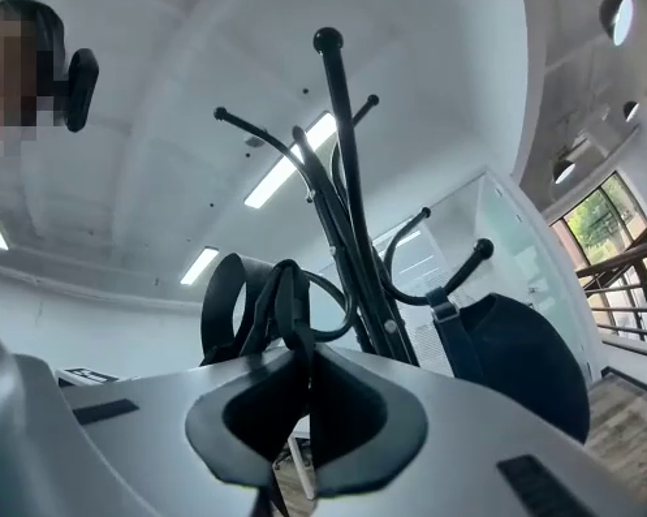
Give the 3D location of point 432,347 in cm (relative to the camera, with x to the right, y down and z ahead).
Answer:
(115.7, 93.8, 184.7)

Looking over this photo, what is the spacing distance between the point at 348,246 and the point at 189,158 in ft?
9.35

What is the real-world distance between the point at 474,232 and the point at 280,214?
9.178 ft

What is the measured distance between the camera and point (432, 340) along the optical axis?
1858 mm

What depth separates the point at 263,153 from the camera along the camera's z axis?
2365 millimetres

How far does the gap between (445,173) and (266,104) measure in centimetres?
221.9

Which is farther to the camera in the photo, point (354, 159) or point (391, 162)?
point (391, 162)

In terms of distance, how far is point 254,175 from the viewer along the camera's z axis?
103.12 inches

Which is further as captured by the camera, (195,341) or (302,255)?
(195,341)

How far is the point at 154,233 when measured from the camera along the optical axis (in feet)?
9.23

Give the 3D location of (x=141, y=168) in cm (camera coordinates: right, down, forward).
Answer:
(-238.1, -116.7, 184.3)

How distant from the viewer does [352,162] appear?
0.472ft

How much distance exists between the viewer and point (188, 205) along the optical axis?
2650 millimetres

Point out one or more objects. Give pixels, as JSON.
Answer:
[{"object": "bag", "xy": [522, 360]}, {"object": "strap", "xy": [285, 294]}]

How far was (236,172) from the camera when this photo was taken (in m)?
2.49

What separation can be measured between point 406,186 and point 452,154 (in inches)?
26.91

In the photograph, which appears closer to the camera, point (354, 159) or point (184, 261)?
point (354, 159)

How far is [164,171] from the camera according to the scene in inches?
80.41
